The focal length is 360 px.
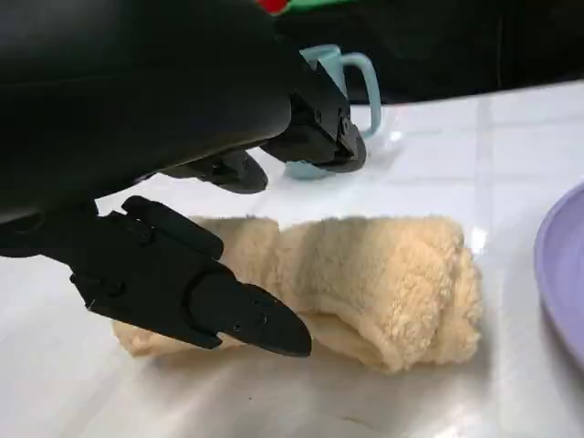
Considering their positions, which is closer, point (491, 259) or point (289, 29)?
point (491, 259)

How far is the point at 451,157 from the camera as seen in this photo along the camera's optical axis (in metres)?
0.301

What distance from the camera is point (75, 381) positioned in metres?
0.210

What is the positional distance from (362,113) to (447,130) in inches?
5.33

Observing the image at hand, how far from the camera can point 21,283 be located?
1.128 feet

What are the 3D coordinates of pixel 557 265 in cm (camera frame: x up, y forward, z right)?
(-2.2, 16.9, 12.4)

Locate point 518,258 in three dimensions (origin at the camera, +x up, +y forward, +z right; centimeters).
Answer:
(-2.0, 18.9, 11.8)

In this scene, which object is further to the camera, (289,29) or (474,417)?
(289,29)

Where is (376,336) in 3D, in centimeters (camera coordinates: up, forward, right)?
(-3.9, 12.1, 2.7)

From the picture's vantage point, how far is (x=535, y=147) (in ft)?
0.903

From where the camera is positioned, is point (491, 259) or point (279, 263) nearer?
point (279, 263)

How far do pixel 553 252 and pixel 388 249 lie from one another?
0.098 m

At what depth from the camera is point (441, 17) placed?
28.01 inches

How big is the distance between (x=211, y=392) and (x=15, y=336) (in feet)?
0.643

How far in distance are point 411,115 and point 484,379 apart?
327 millimetres

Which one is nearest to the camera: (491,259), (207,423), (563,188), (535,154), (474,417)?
(474,417)

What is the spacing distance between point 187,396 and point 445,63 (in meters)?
0.797

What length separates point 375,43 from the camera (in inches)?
30.97

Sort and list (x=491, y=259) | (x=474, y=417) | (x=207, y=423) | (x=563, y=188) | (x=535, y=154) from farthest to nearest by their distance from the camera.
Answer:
(x=535, y=154), (x=563, y=188), (x=491, y=259), (x=207, y=423), (x=474, y=417)

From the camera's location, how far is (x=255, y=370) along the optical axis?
0.180 metres

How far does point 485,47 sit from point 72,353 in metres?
0.824

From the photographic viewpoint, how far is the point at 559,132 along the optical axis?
0.924 feet

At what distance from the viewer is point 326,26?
0.829 metres
